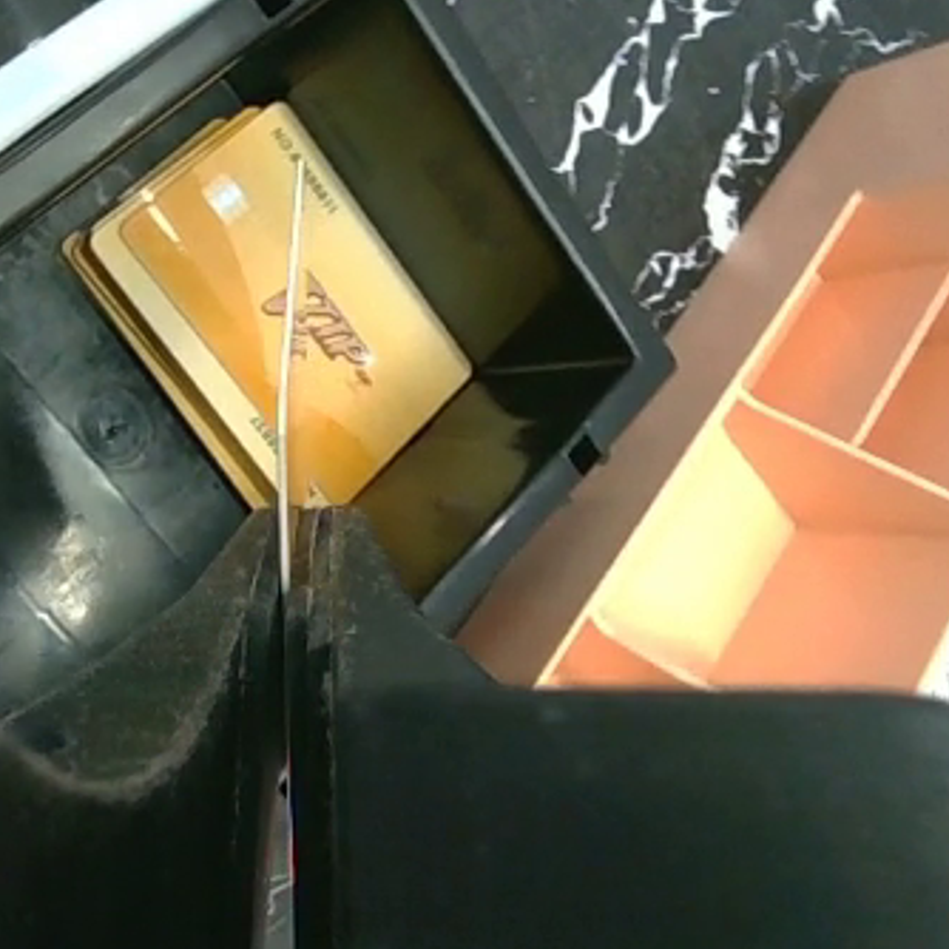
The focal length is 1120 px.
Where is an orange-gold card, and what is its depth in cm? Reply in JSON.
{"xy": [194, 248], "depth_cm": 25.7}
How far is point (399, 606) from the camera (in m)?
0.104
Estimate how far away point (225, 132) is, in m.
0.263
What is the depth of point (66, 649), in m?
0.254
